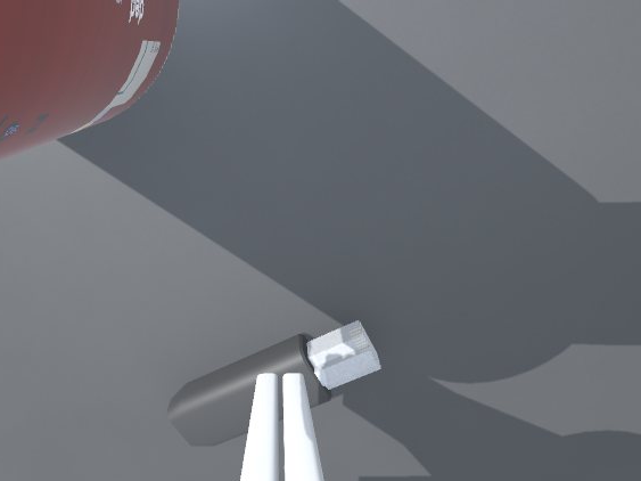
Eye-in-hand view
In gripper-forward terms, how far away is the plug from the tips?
about 2.0 cm

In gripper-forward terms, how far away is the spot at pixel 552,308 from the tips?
about 2.9 cm

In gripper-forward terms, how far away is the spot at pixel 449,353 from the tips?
about 3.0 cm

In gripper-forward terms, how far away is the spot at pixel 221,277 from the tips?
about 3.1 cm

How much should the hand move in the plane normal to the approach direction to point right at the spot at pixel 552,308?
right 7.0 cm, up 0.7 cm

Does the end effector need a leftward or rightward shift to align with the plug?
left

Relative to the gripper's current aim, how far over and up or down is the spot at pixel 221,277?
left 1.5 cm, up 1.5 cm

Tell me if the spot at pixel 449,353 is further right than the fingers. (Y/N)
Y

